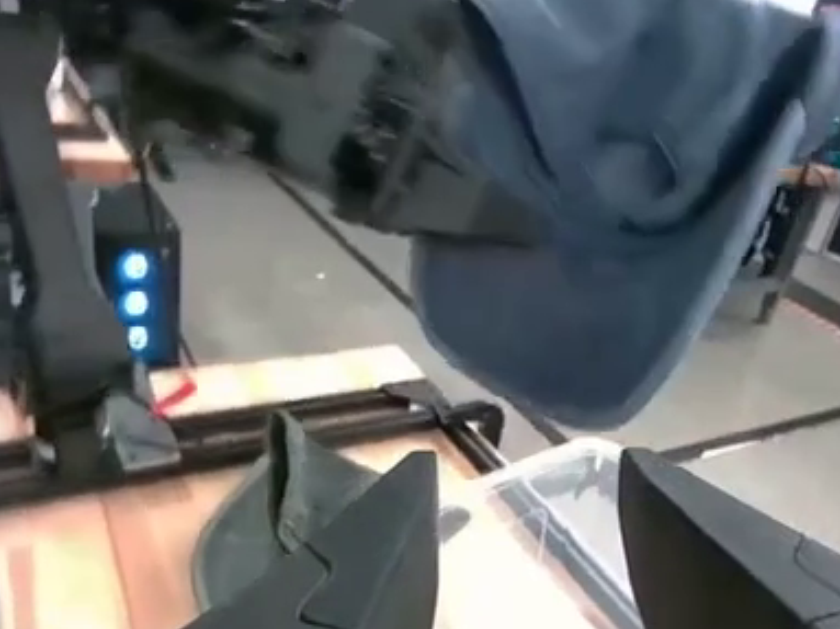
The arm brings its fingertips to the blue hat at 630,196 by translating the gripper 5.3 cm to the right, 1.8 cm up and 20.7 cm forward.
